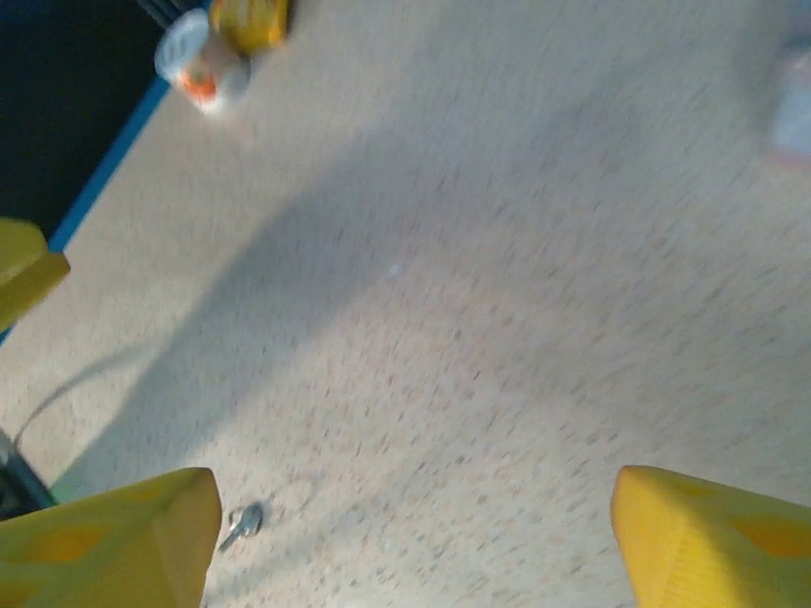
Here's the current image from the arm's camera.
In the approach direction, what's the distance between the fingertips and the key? 15.5 centimeters
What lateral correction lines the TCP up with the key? 10.6 centimeters left
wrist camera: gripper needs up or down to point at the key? Down
